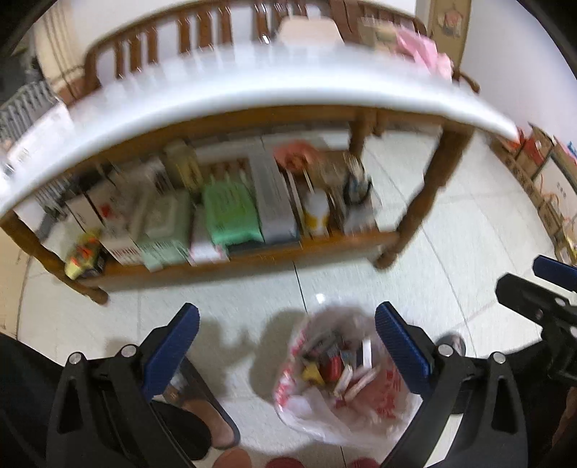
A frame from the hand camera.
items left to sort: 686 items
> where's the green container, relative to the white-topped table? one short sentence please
the green container is on the wooden shelf under the white tabletop.
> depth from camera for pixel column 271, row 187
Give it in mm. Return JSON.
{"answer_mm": 462}
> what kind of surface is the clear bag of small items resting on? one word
tile
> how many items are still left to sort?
686 items
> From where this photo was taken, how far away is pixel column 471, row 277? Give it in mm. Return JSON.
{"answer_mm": 588}
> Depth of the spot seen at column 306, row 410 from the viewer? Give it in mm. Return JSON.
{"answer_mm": 281}
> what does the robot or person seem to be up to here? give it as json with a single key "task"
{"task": "sorting or picking up small household items"}
